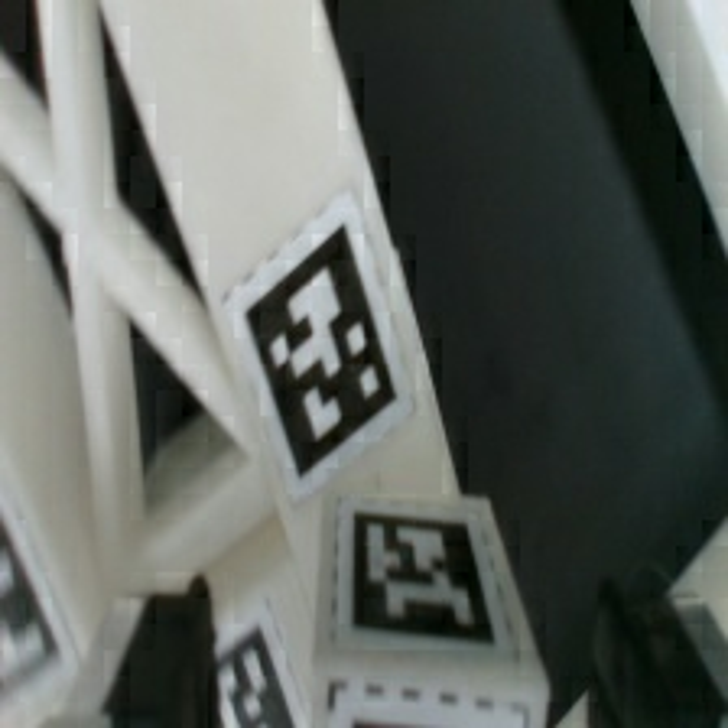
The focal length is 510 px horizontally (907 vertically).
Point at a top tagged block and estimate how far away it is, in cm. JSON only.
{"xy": [313, 326], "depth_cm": 9.1}
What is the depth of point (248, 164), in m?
0.087
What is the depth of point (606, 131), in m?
0.181
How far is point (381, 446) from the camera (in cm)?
9.4
